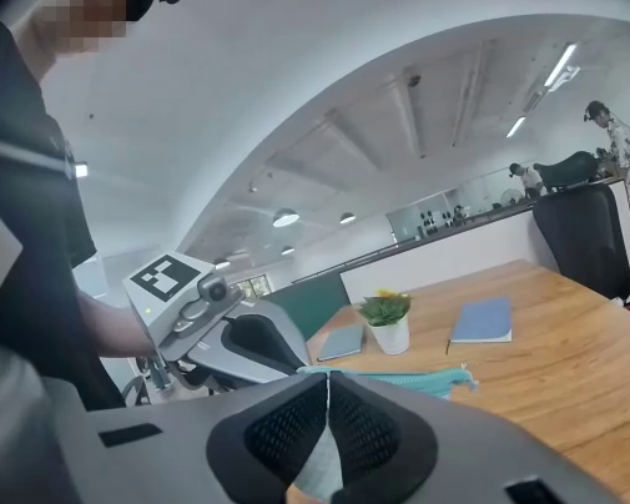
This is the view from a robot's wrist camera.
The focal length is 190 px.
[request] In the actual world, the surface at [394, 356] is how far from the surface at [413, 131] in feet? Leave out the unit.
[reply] 16.4
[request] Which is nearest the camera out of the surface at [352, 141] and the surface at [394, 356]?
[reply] surface at [394, 356]
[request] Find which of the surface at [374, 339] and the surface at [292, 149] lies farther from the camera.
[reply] surface at [292, 149]
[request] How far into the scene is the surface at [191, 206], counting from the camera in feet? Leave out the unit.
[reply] 7.1
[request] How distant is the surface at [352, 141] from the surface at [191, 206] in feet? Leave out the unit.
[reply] 11.2
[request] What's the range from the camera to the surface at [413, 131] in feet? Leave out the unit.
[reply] 12.3
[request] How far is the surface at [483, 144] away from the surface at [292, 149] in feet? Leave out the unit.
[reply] 16.9
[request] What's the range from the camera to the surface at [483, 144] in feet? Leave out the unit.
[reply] 12.6
